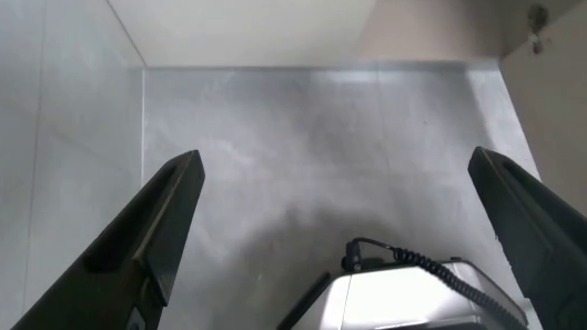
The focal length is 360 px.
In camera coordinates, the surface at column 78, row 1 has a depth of 0.515 m.
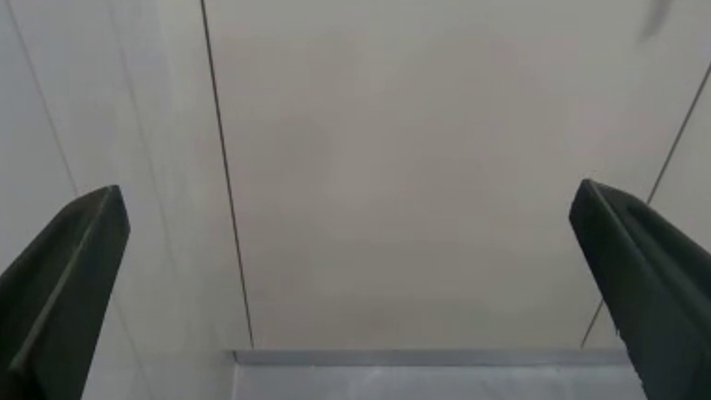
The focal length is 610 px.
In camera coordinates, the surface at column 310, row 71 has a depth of 0.486 m.
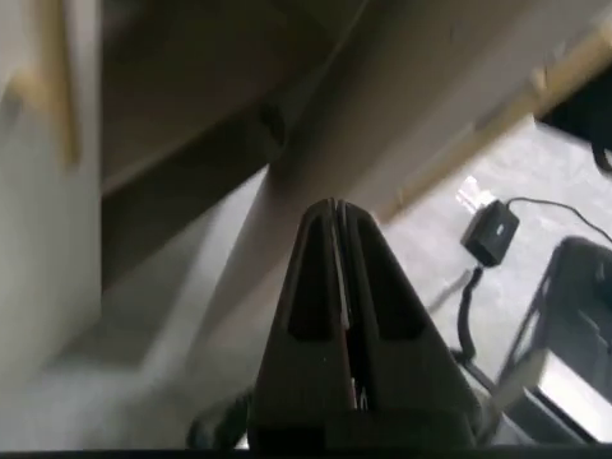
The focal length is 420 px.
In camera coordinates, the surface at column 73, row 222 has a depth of 0.314 m.
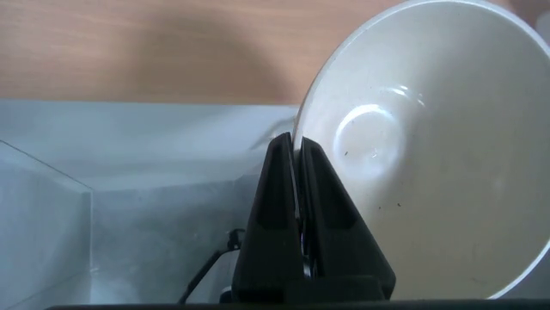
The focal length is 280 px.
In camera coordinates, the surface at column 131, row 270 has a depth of 0.846 m.
